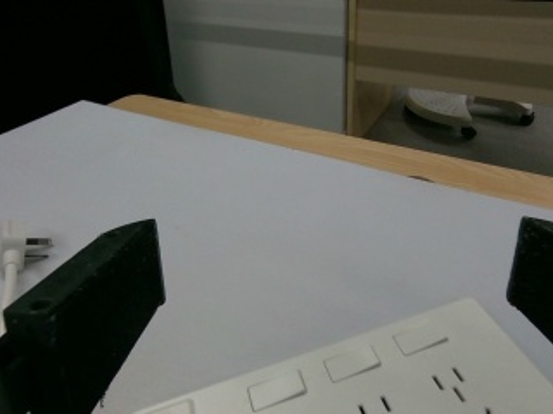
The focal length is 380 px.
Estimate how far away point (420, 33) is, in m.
1.222
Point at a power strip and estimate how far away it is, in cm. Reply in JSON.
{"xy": [438, 363], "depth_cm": 20.5}
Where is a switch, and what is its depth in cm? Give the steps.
Position in the image: (356, 361)
Opposite edges: (329, 371), (376, 355)
Size in pixels = sqrt((376 - 329)**2 + (371 - 355)**2) = 50 px
Real size ~ 2.8 cm
Depth = focal length * real size / size in pixels = 380 * 2.8 / 50 = 21.3 cm
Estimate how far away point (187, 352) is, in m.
0.245
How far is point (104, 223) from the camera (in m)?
0.359
